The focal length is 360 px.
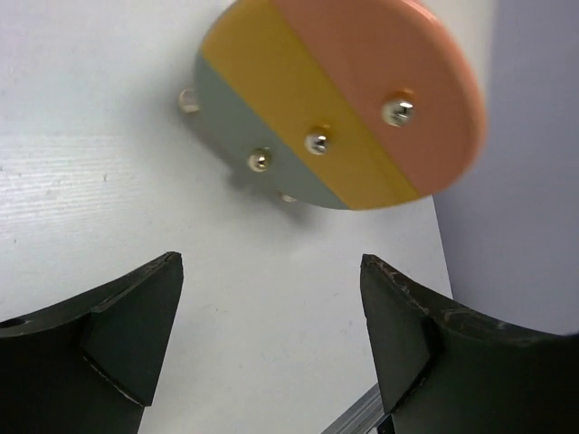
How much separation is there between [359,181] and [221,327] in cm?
20.4

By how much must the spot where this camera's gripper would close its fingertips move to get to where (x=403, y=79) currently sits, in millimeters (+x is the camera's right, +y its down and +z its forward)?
(86, -111, 85)

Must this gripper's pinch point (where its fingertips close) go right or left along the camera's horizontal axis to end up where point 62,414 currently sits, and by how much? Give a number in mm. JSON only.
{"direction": "left", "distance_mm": 41}

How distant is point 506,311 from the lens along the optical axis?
2.378ft

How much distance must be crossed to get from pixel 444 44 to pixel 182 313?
304 mm

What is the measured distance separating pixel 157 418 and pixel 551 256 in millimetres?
705

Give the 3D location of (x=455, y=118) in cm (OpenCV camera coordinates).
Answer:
(12.2, -7.2, 24.8)

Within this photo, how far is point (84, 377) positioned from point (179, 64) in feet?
1.156

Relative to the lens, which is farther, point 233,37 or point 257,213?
point 257,213

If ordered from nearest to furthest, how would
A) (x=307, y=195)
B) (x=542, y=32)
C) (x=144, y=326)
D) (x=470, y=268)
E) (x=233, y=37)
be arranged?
(x=144, y=326), (x=233, y=37), (x=307, y=195), (x=542, y=32), (x=470, y=268)

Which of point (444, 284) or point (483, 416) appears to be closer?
point (483, 416)

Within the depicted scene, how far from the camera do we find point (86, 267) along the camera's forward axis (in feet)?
0.954

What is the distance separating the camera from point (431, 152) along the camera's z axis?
279 mm

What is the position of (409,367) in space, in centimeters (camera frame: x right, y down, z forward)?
(3.3, 3.8, 9.1)

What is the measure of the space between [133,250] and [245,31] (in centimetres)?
20.5

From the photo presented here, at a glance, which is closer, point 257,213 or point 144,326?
point 144,326

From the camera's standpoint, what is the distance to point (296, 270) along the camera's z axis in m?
0.446

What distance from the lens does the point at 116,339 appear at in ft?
0.307

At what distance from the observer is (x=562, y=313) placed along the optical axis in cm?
65.6

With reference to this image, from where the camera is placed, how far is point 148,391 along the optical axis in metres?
0.116

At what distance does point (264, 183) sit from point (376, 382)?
0.347m

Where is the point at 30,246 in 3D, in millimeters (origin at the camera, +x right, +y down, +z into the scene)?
(-192, 20, 267)

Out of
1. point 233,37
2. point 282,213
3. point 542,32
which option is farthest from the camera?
point 542,32

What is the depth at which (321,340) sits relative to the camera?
0.464m

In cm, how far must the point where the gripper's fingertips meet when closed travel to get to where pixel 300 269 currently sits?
30.6

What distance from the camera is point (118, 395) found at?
0.095 m

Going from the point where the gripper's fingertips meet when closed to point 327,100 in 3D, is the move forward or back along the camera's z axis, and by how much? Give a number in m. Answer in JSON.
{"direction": "forward", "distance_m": 0.120}
